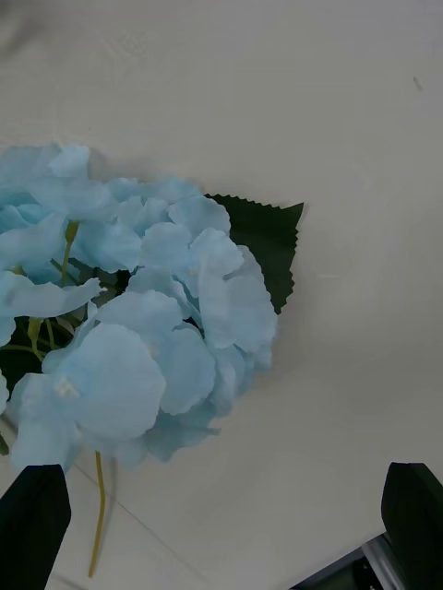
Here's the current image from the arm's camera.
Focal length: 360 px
**how much deeper in the frame is the point at [325, 22] than the point at [89, 216]
Answer in cm. Round it.**
4

**how much deeper in the frame is the point at [218, 292] than the point at [18, 244]
Answer in cm. Round it.**
3

**how much deeper in the frame is the point at [120, 131] than the point at [122, 307]
Answer in cm. Round it.**
5

**What is the depth value of the point at [64, 314]? Answer in cm. Round it.**
13

**Not the pixel distance, the real one: how far is the point at [325, 22] from the point at [218, 292]? Answer in cm. Round it.**
13

